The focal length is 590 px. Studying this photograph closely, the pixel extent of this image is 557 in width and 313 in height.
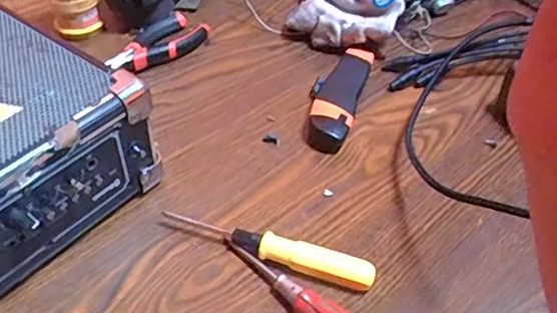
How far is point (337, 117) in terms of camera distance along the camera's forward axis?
0.499 metres

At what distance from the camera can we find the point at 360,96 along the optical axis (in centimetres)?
55.3

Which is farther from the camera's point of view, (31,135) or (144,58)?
(144,58)

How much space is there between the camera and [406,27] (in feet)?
1.940

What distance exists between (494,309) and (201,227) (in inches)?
8.40

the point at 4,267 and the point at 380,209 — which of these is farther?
the point at 380,209

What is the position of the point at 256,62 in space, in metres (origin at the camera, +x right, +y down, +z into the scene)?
(-0.021, -0.093, 0.583)

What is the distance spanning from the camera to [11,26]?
0.458m

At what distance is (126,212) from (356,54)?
0.270 metres

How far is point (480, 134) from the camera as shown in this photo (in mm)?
504

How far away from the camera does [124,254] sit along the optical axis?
428 mm

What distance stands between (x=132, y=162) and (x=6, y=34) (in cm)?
14.1

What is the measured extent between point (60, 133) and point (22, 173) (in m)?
0.034

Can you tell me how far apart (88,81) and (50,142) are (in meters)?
0.063

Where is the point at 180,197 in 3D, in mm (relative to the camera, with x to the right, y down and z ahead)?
(-77, 32, 463)

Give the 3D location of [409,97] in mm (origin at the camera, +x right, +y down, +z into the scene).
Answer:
(121, -54, 543)

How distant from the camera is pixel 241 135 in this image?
0.517m

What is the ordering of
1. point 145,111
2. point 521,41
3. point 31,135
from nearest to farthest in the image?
point 31,135
point 145,111
point 521,41

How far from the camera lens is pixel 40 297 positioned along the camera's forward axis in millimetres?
401

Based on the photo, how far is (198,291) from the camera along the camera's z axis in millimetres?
407

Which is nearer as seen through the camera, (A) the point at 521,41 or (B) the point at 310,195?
(B) the point at 310,195

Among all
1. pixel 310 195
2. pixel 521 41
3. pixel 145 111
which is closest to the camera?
pixel 145 111

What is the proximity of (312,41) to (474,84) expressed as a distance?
164mm
